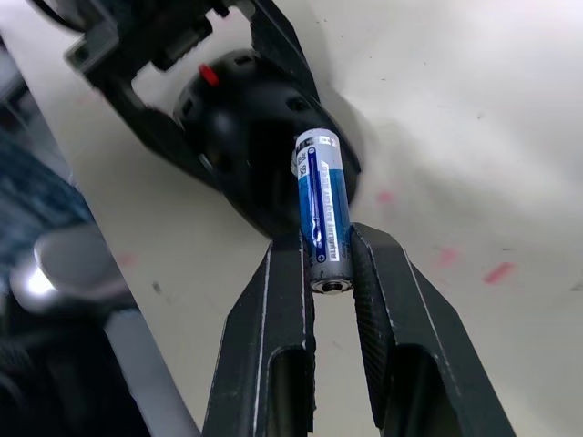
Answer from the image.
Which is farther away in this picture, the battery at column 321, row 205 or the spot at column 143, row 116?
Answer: the spot at column 143, row 116
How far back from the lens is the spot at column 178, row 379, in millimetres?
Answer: around 167 millimetres
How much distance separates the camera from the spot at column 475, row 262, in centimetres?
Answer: around 14.6 centimetres
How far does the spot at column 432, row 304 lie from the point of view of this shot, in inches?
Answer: around 2.6 inches
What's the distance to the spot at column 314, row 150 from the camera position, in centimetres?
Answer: around 11.3 centimetres
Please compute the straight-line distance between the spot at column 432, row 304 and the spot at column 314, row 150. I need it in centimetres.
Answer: around 6.3 centimetres
